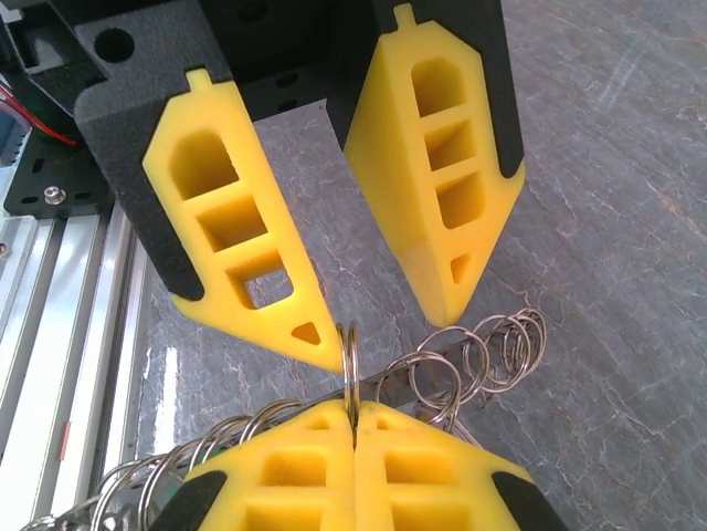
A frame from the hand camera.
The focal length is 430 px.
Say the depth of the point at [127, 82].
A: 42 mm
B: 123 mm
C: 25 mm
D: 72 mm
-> D
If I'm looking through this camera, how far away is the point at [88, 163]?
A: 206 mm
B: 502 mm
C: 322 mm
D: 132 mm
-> C
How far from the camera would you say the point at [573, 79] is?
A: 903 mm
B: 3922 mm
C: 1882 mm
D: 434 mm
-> D
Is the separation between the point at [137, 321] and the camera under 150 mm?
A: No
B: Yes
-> A
